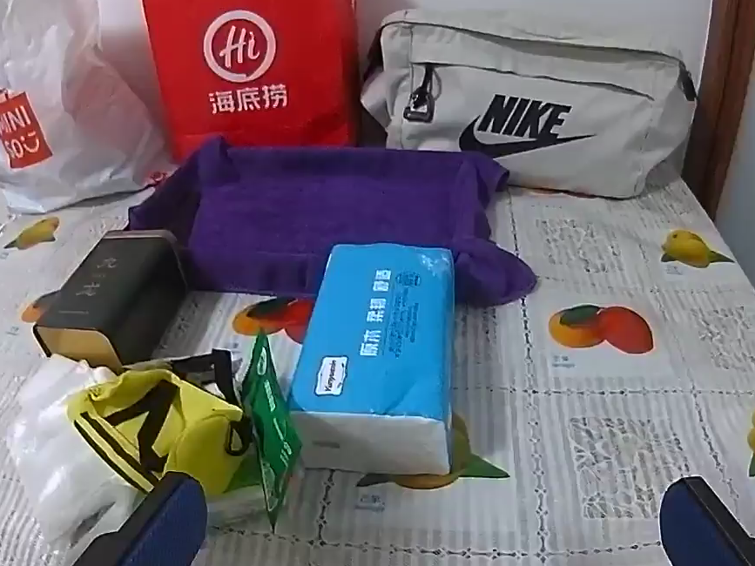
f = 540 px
In the comparison between the green packet and the purple towel near column 260, row 217, the closer to the camera is the green packet.
A grasp on the blue tissue pack requires a jaw opening of about 9 centimetres.
A straight line from the purple towel near column 260, row 217 to the blue tissue pack near column 372, row 378 would be 30 centimetres long.
The distance from the camera to the blue tissue pack is 29 centimetres.
